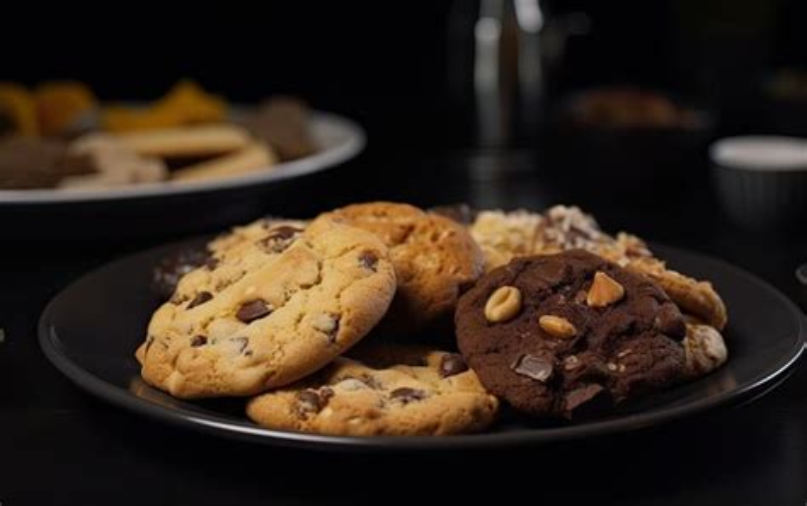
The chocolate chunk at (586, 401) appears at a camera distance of 63.3 cm.
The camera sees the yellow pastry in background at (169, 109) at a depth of 109.3 cm.
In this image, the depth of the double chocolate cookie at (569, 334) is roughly 65.2 cm.
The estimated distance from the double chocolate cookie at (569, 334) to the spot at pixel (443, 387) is 4.2 cm.
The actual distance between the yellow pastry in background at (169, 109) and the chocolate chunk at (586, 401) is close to 50.7 cm.
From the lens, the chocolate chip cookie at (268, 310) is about 67.1 cm away.
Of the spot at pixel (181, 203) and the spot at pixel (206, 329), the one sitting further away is the spot at pixel (181, 203).
